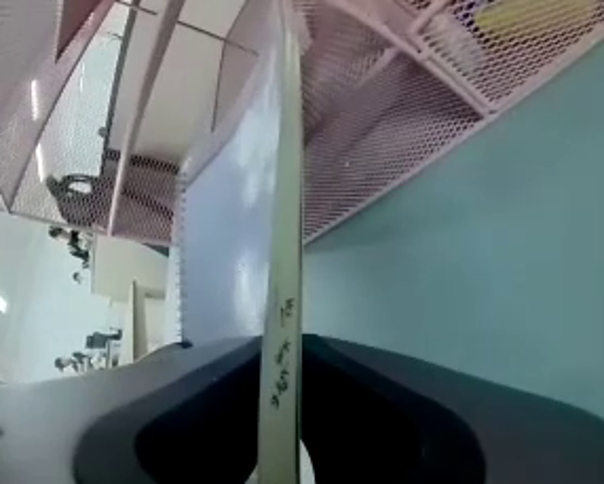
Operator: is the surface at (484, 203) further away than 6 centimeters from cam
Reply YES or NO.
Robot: YES
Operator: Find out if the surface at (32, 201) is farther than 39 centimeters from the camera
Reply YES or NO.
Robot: NO
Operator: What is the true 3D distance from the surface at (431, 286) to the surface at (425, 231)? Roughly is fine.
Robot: around 3 centimeters
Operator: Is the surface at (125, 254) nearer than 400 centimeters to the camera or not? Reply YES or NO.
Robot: YES
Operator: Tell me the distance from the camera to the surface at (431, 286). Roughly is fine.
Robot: around 17 centimeters
